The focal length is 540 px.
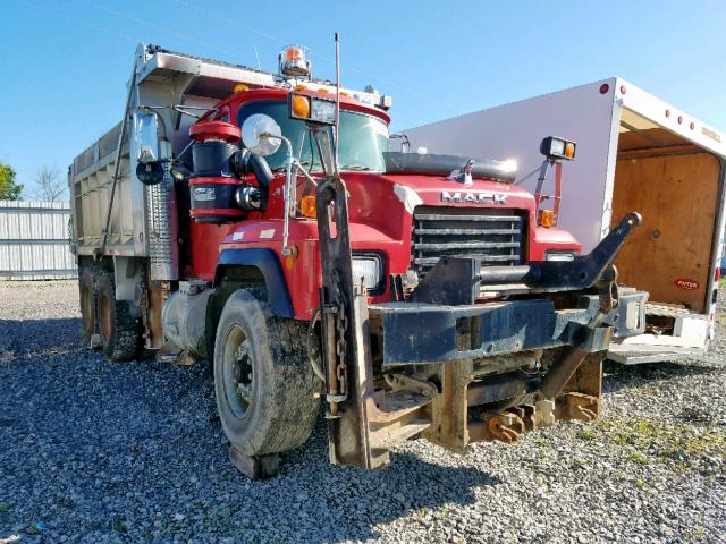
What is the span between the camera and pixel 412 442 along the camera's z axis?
13.3 ft

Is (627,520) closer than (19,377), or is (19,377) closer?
(627,520)

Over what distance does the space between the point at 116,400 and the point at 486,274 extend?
12.8ft

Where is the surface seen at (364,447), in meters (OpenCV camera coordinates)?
(0.01, 0.86, 2.66)

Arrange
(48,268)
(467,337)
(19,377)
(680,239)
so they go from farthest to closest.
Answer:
(48,268), (680,239), (19,377), (467,337)

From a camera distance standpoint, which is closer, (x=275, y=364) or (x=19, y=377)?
(x=275, y=364)

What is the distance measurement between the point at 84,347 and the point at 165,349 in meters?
3.00

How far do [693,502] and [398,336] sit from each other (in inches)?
86.3

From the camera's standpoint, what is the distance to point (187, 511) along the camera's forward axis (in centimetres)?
307

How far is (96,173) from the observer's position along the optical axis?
7504 millimetres

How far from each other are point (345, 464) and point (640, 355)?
4317mm

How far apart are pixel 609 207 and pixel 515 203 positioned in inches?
88.0

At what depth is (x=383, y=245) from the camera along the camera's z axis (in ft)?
10.4

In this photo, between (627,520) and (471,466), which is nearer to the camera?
(627,520)

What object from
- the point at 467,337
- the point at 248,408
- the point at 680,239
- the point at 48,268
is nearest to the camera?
the point at 467,337

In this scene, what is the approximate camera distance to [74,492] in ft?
10.7

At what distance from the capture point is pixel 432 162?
3.83m

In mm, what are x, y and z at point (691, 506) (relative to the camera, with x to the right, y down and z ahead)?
(1948, 1390, 3213)

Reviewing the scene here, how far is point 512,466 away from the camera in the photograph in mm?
3701

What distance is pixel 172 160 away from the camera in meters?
4.89

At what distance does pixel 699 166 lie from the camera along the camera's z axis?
713 centimetres

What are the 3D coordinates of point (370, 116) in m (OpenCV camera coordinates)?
(0.06, -1.37, 4.75)

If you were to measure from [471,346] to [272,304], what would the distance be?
119cm
